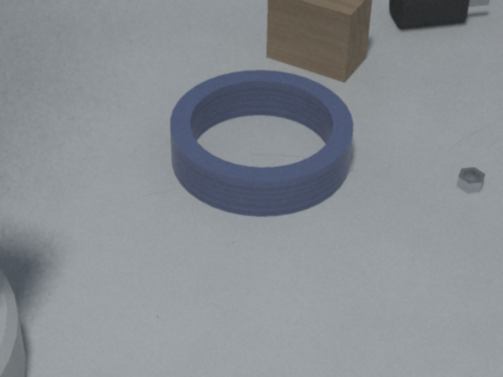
### Let's figure out how wide the roll of tape is.
[1] 13 inches
[2] 6 inches
[3] 4 inches
[4] 8 inches
3

### Looking at this photo, what's the depth of the nut?
[1] 39 inches
[2] 13 inches
[3] 23 inches
3

### Does the width of the nut exceed 0.97 inches?
[1] No
[2] Yes
1

### Depth reading at the roll of tape?
[1] 21 inches
[2] 44 inches
1

